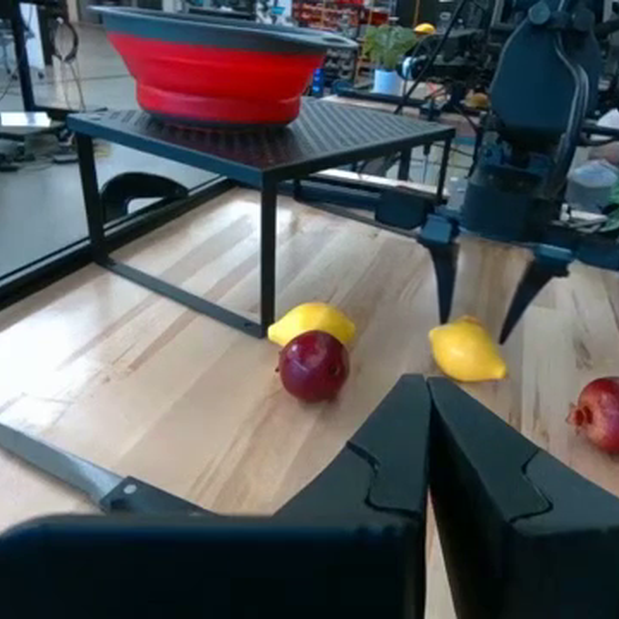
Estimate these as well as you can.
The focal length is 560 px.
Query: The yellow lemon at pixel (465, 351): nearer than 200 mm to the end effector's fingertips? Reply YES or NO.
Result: NO
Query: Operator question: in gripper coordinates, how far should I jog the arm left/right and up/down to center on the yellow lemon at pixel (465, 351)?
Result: 58 mm right, 111 mm down
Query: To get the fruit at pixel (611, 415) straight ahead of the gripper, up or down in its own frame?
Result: down
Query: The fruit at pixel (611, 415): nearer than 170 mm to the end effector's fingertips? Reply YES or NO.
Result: NO
